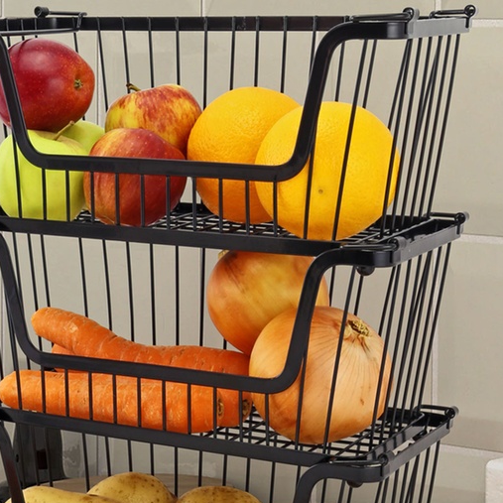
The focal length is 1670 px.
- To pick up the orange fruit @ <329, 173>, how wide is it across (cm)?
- 7.3 centimetres.
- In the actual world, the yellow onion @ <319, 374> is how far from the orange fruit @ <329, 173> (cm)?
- 10.7 centimetres.
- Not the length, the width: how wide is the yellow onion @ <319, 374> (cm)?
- 7.5 centimetres.
